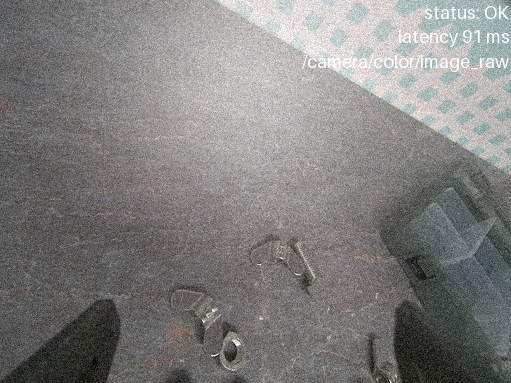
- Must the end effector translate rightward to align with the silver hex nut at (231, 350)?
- no
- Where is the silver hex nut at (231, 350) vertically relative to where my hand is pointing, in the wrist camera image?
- down by 0.151 m
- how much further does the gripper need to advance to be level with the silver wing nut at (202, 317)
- 0.085 m
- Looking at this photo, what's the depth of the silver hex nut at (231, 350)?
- 0.233 m
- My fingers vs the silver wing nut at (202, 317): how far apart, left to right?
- left by 0.038 m
